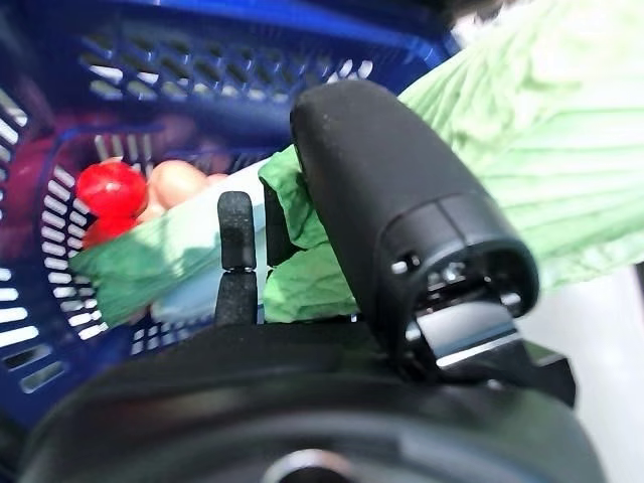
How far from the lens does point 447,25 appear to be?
30.2 centimetres

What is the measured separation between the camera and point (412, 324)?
5.6cm

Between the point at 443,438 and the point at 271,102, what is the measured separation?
0.37 meters

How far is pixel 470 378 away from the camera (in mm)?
52

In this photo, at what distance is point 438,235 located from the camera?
0.05 meters

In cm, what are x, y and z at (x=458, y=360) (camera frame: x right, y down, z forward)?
(2.4, 2.1, 5.3)

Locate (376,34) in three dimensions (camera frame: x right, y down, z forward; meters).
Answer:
(0.055, -0.196, 0.298)

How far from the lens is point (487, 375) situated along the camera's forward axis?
0.05 m

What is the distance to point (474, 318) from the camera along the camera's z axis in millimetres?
55

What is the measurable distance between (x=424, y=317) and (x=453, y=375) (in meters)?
0.01

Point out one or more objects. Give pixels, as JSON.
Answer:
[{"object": "cabbage", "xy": [523, 151]}, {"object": "basket", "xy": [132, 61]}]

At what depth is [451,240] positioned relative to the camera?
5.1 centimetres

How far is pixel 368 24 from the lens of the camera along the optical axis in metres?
0.29
